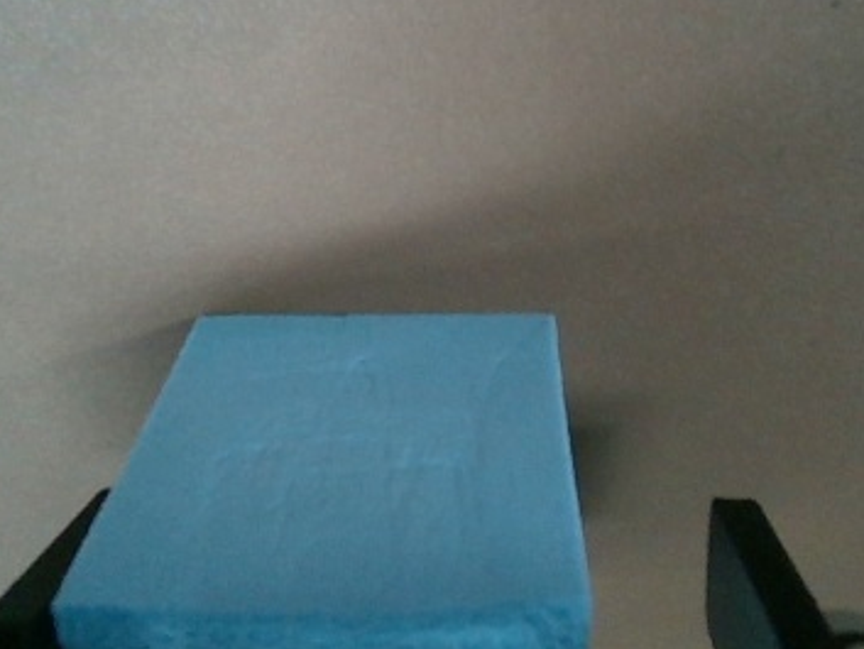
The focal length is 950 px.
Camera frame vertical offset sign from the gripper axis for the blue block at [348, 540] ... up
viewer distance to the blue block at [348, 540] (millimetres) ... 110
